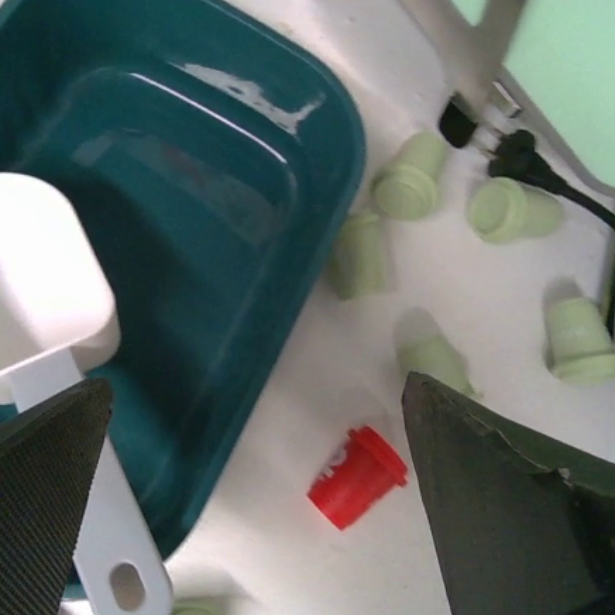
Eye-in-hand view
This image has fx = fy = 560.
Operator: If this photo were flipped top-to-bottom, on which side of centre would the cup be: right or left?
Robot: right
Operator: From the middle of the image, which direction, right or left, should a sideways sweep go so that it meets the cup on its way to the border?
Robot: right
